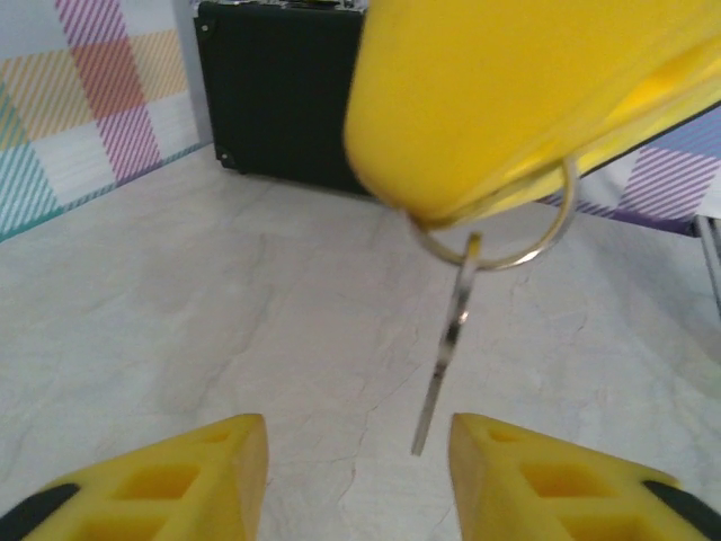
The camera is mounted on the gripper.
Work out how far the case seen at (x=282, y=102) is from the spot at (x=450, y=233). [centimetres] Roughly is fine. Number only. 26
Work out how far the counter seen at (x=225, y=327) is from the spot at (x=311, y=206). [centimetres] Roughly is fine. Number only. 23
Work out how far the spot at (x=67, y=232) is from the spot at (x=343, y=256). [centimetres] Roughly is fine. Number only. 32
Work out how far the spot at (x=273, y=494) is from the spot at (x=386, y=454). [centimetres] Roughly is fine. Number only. 8
